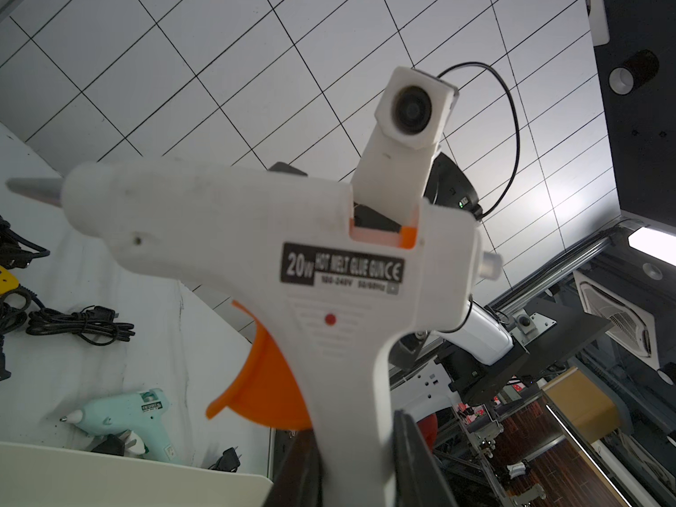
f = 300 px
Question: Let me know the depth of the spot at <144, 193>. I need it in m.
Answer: 0.074 m

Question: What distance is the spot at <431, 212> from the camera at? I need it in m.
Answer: 0.078 m

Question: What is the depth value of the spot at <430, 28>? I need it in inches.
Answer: 21.6 in

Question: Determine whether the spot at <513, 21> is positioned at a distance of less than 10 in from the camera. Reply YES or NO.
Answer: NO

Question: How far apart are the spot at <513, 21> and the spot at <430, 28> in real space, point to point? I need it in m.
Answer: 0.167 m

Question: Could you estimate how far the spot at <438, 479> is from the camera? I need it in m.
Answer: 0.066 m

